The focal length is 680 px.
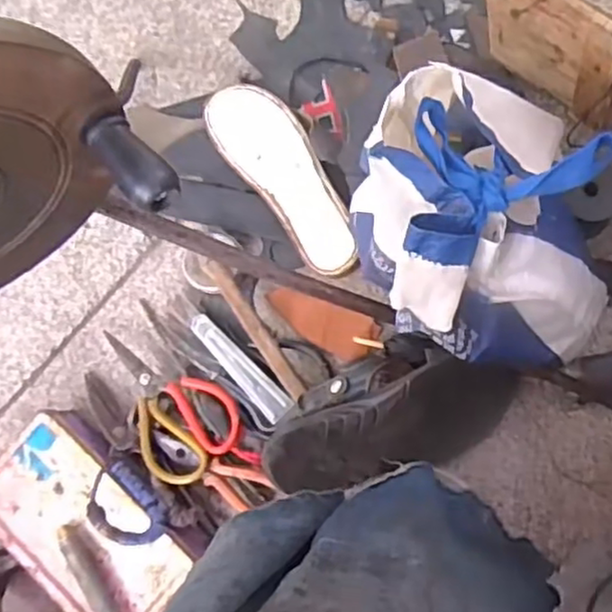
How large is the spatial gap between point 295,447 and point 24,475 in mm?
290

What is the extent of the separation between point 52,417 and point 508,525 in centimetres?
46.1

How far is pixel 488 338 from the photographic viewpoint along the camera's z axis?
50.1 centimetres

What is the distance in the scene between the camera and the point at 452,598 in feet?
1.41

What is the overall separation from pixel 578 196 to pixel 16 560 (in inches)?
25.35

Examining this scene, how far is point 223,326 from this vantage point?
72.9 cm

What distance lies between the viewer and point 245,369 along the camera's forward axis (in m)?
0.71

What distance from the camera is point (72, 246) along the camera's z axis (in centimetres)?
81.0

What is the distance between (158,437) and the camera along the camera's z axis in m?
0.72

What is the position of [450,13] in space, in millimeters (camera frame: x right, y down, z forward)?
(157, -314, 698)

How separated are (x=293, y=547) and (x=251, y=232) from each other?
38.3 cm

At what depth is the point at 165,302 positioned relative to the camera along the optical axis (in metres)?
0.76

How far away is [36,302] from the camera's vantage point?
0.81 m

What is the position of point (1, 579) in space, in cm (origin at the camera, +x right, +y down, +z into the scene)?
(-29.3, 27.2, 76.7)

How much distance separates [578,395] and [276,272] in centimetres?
34.0

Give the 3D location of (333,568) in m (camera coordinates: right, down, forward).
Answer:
(0.021, 0.159, 0.424)

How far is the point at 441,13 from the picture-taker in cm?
70.1
